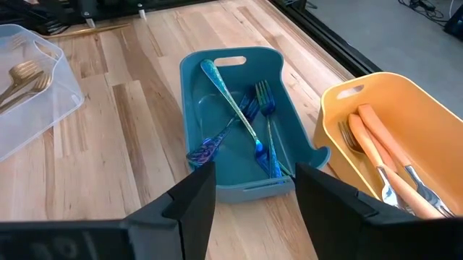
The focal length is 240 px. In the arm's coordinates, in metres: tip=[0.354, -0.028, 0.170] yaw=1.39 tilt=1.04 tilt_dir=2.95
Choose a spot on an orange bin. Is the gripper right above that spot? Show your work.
Orange bin: at (423, 130)
Spot straight below the gripper: (242, 252)
Offset right in the image ≈ 0.237 m
Offset up in the image ≈ 0.138 m
Image right, in the arm's axes = (cos(yaw), sin(yaw)) = (cos(1.39), sin(1.39)) = (0.180, 0.984)
Image up, in the arm's axes = (-sin(yaw), cos(yaw)) = (-0.984, 0.180)
Move = offset right * image right + offset up * image up = 0.237 * (0.180, 0.984) + 0.138 * (-0.984, 0.180) = (-0.093, 0.258) m
New position = tip + move = (0.354, -0.028) + (-0.093, 0.258) = (0.261, 0.230) m
Distance to move = sqrt((-0.093)^2 + 0.258^2) = 0.274 m
Lined up (within 0.02 m)? 0.274 >= 0.02, so no
